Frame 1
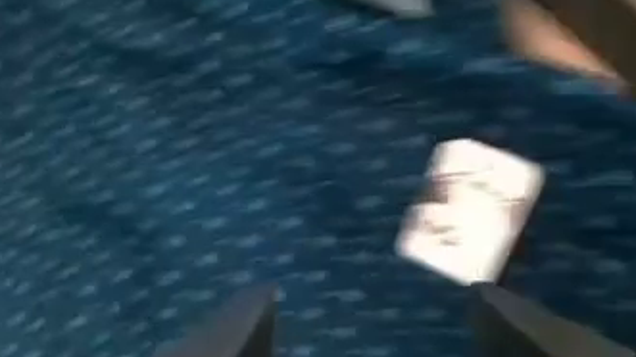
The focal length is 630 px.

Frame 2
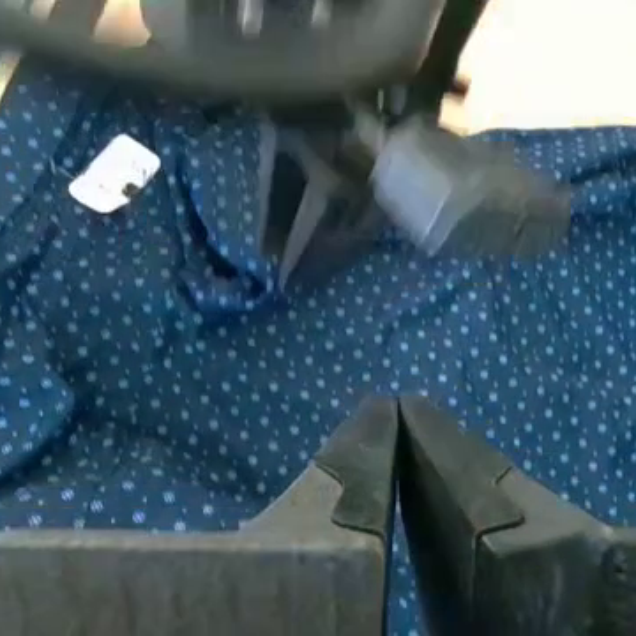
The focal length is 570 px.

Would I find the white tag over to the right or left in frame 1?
right
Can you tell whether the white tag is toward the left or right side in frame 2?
left
